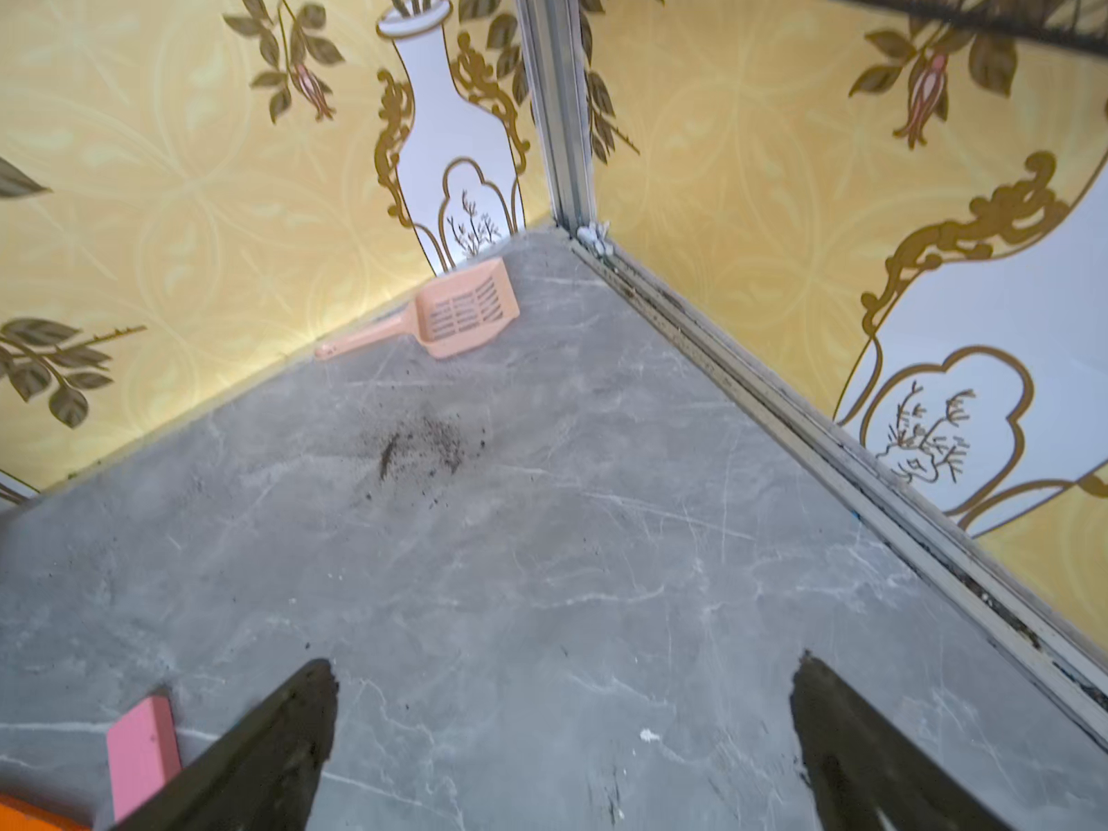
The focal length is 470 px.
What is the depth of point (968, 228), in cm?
24.8
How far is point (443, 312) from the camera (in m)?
0.46
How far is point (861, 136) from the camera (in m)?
0.27
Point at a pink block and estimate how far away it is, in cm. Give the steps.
Pixel: (139, 739)
Opposite edges: (109, 761), (178, 753)
Size in the image = sqrt((178 - 109)^2 + (761 - 753)^2) = 69 px
Real size: about 4.1 cm
Distance from the camera = focal length * real size / size in the image = 470 * 4.1 / 69 = 27.9 cm
